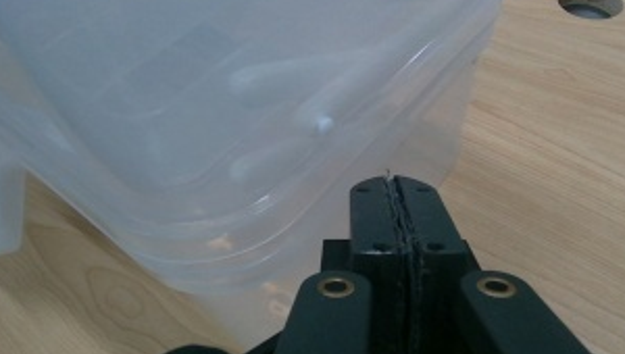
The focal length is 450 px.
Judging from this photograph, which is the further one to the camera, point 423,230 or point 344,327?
point 423,230

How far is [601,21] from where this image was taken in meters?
0.333

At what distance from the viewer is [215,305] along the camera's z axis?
232 millimetres

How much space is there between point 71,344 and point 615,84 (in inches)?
14.13

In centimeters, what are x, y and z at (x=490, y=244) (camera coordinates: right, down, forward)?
(9.4, 3.6, 23.1)

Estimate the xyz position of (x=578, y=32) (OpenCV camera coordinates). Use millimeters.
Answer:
(202, -110, 329)

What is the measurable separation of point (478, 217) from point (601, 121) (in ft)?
0.369

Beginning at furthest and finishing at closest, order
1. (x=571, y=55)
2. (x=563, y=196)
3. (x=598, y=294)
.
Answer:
1. (x=571, y=55)
2. (x=563, y=196)
3. (x=598, y=294)

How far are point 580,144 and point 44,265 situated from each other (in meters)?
0.318

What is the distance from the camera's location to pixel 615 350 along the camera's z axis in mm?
189

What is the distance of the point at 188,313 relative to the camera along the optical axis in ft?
0.758

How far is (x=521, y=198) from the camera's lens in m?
0.245

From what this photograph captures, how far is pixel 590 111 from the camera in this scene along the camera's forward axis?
0.913 ft

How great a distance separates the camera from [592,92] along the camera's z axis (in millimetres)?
288

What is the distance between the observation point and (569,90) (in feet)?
0.958

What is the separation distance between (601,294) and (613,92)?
152mm

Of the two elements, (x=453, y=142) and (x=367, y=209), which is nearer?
(x=367, y=209)
